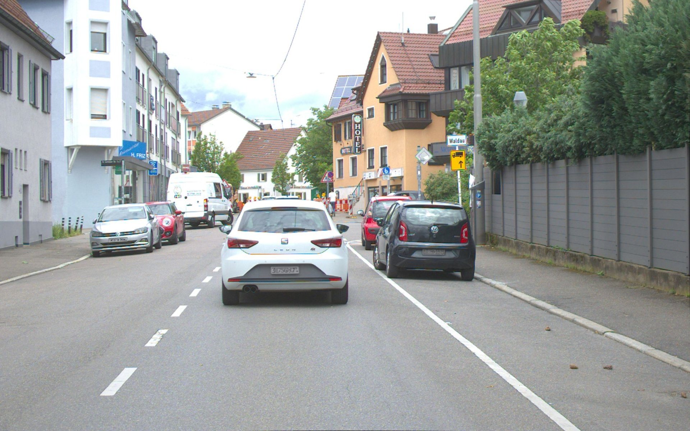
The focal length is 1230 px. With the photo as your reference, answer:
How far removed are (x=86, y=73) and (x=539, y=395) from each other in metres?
49.5

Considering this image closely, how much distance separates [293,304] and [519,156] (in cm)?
1380

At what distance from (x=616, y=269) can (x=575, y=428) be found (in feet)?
44.6

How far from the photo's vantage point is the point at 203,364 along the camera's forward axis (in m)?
11.2

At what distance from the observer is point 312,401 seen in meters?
9.27

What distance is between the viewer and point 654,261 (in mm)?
19429

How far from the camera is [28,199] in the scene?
38.5 metres

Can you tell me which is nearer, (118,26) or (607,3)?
(118,26)

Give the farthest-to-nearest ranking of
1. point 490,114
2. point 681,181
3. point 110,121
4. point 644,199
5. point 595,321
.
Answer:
point 110,121, point 490,114, point 644,199, point 681,181, point 595,321

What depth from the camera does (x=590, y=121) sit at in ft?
73.8

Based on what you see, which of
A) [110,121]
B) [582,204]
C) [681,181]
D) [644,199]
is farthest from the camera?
[110,121]

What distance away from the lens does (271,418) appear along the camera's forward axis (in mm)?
8432

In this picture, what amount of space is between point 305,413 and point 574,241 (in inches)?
667

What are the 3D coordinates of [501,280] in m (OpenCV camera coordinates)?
(2.86, 1.24, 22.23)

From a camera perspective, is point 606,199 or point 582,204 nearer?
point 606,199

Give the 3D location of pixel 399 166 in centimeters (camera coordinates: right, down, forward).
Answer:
(314, -245, 6787)

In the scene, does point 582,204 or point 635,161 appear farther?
point 582,204

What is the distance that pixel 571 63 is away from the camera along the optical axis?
39235 mm

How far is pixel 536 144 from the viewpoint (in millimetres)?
27360

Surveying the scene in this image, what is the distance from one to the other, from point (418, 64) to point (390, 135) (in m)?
5.26

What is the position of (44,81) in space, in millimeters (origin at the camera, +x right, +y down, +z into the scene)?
(-9909, -4271, 40923)

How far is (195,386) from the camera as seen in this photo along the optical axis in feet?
32.5

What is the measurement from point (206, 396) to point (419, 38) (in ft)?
233
